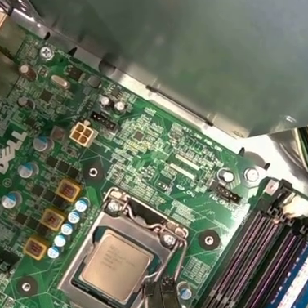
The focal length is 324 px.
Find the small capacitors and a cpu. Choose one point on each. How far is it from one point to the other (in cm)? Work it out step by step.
Small capacitors: at (72, 216), depth ≈ 17.4 cm
Cpu: at (117, 267), depth ≈ 17.7 cm
Gap across the image ≈ 3.7 cm
Depth gap = 17.7 − 17.4 = 0.3 cm
Total distance = √(gap across the image² + depth gap²) = √(3.7² + 0.3²) = 3.7 cm
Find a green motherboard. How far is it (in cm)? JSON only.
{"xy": [2, 215], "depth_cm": 18.1}
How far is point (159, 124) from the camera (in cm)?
18.1
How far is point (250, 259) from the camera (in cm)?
17.9
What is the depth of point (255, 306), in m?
0.176
